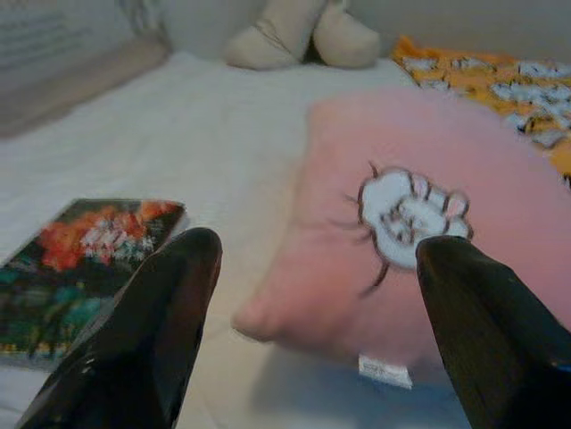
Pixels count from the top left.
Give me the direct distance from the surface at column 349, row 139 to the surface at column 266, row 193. 0.198 m
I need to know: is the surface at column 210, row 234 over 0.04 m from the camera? yes
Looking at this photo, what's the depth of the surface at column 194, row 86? 0.916 m
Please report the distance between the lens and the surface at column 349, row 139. 0.308 m
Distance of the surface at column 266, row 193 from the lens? 0.485 m
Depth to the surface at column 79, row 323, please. 0.295 m
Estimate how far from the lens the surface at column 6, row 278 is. 0.335 m
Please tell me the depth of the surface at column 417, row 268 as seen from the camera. 0.106 m
